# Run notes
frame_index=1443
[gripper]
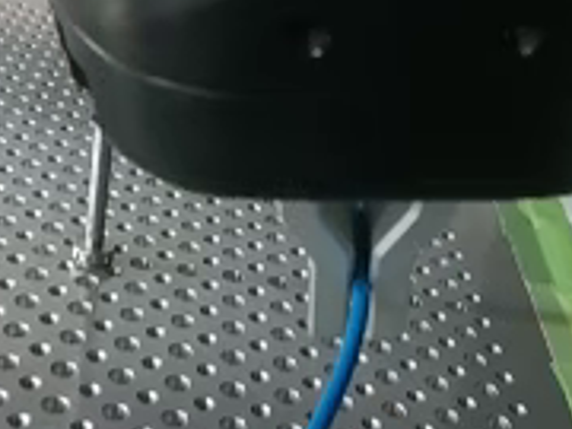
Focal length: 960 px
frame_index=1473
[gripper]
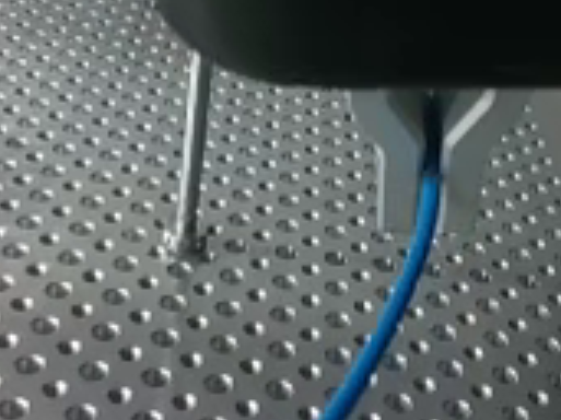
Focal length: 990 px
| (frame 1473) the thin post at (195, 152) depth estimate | 37 centimetres. |
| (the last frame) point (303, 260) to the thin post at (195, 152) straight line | 6 centimetres. |
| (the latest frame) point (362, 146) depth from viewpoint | 49 centimetres. |
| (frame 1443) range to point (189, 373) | 35 centimetres. |
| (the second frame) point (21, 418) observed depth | 31 centimetres. |
